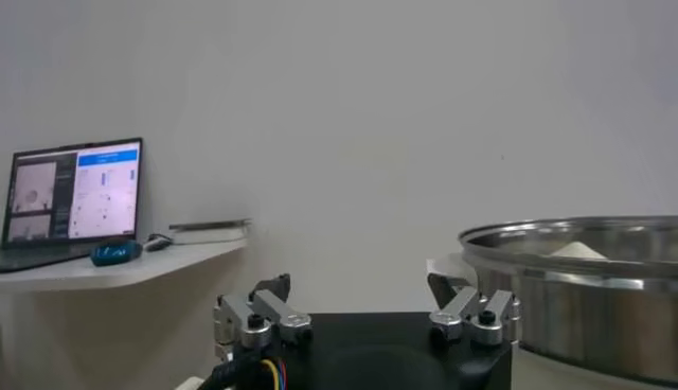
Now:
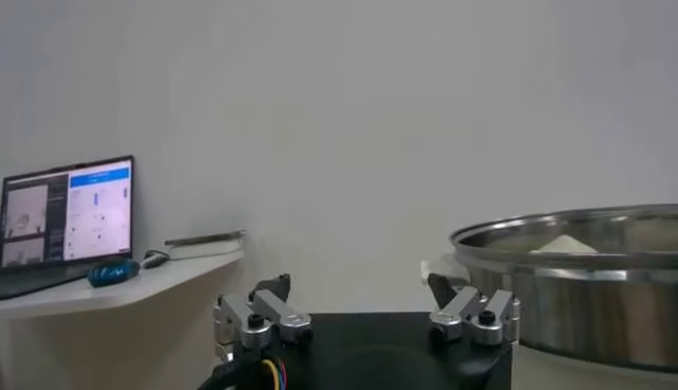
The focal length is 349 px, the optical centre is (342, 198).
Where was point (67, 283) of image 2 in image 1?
[70, 261]
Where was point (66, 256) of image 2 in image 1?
[70, 235]
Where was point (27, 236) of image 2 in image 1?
[33, 212]
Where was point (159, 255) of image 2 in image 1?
[162, 239]
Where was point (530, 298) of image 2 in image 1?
[539, 302]
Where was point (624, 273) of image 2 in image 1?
[640, 282]
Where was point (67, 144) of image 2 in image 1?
[77, 123]
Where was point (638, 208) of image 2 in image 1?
[655, 219]
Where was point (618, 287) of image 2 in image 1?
[632, 296]
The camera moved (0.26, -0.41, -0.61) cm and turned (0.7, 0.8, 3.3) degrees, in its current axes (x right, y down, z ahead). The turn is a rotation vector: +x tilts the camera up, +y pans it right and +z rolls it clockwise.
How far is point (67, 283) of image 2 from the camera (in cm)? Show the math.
Match in image 1: (70, 261)
Lens distortion: small
Corrected for the turn = (70, 261) rotated by (-0.7, -0.8, -3.3) degrees = (66, 282)
Disparity in x = 66 - 67 = -1 px, too small to triangulate
Estimated depth ≈ 56.2 cm
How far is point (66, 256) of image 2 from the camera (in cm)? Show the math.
Match in image 1: (70, 235)
Lens distortion: small
Corrected for the turn = (70, 235) rotated by (-0.7, -0.8, -3.3) degrees = (64, 256)
Disparity in x = 64 - 66 = -2 px, too small to triangulate
Estimated depth ≈ 73.6 cm
